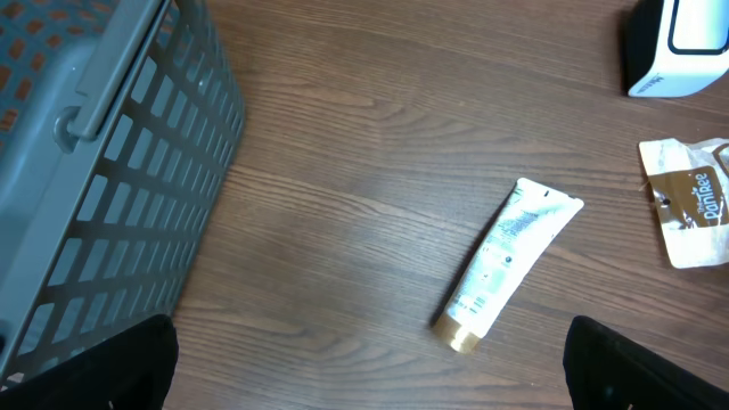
Work out how far the gripper fingertips are from the grey plastic lattice basket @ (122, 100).
It's 180 mm.
What lateral offset do the fingertips have to make up to be aligned with the tube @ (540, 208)?
194 mm right to line up with the tube.
How far should I advance the hand so its fingertips are level with the tube?
Around 297 mm forward.
